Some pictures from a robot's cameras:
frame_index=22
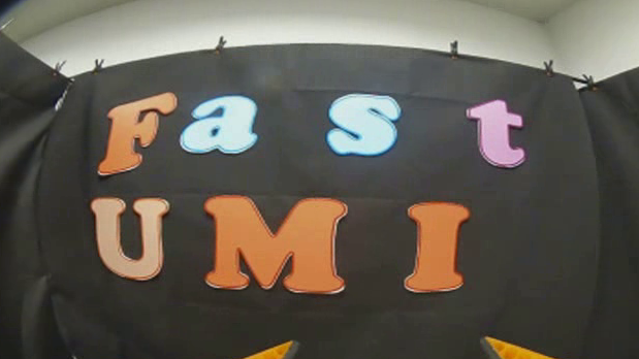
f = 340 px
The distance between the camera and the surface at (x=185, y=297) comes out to 837 mm.
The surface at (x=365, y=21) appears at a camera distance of 2043 mm.
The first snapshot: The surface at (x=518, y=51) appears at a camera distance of 2050 mm.
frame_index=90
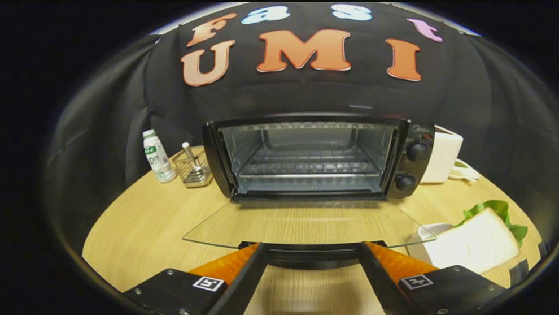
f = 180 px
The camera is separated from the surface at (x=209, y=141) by 280 mm.
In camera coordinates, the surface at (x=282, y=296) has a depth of 166 mm.
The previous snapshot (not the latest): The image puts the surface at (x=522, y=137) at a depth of 920 mm.
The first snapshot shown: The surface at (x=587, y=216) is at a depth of 847 mm.
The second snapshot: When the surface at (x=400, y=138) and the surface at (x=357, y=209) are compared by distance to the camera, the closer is the surface at (x=400, y=138).
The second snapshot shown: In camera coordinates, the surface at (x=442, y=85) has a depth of 521 mm.
